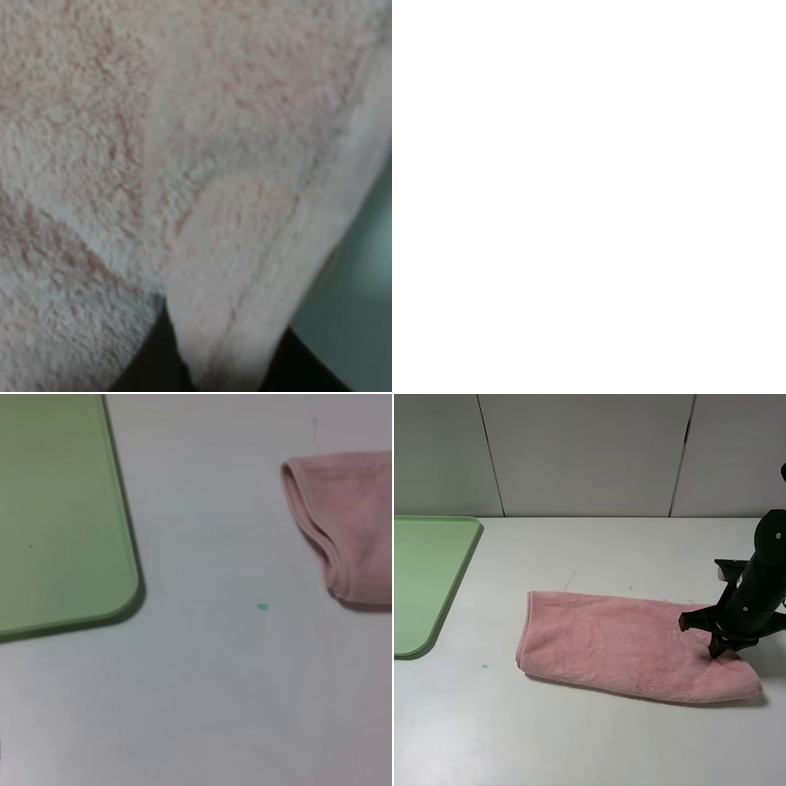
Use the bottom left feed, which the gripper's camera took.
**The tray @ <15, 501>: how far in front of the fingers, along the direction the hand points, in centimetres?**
35.0 centimetres in the pointing direction.

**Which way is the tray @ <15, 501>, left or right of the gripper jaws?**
Left for the tray @ <15, 501>.

